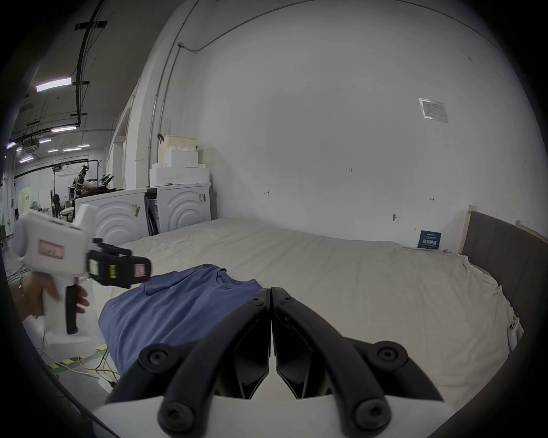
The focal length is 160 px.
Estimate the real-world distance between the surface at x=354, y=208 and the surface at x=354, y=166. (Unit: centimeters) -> 27.6 centimeters
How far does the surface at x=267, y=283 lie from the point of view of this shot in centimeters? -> 52.9 centimeters
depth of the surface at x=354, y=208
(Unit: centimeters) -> 101.0 centimeters
